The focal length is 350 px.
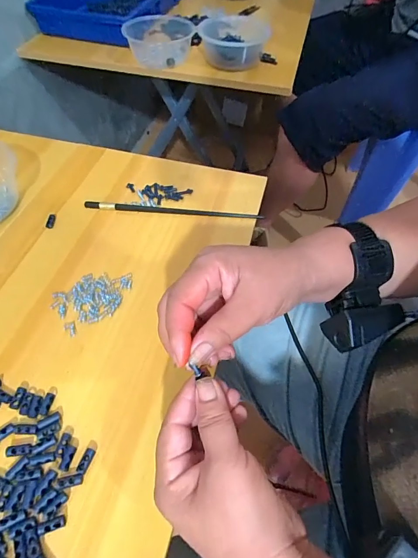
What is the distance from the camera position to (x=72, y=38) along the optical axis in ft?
2.43

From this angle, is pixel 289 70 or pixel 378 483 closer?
pixel 378 483

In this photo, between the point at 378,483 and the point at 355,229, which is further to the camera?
the point at 355,229

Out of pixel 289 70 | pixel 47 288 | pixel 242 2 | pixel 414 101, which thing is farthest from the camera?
pixel 242 2

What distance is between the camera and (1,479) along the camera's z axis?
268 mm

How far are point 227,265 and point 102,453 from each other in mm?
187

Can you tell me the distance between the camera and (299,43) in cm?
80.9

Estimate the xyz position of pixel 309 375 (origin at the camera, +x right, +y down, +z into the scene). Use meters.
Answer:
(0.114, 0.110, 0.398)

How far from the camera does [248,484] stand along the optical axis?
7.57 inches

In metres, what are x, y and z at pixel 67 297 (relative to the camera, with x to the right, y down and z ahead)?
(-0.149, 0.019, 0.369)

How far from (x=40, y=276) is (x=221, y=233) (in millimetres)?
213

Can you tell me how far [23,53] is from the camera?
0.71 metres

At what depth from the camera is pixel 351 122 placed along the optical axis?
0.71m

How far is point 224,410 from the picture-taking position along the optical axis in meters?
0.22

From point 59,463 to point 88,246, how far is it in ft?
0.77

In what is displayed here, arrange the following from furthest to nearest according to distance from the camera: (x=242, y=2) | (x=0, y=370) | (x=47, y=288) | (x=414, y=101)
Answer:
(x=242, y=2) > (x=414, y=101) > (x=47, y=288) > (x=0, y=370)

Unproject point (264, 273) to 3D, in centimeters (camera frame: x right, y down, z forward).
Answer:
(3.8, -0.4, 23.7)

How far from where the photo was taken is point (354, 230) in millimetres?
285

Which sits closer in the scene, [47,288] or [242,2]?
[47,288]

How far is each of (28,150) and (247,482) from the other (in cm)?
51.3

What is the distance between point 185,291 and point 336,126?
0.64 meters

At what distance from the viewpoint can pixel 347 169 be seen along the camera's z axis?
1237 mm

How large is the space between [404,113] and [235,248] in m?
0.63
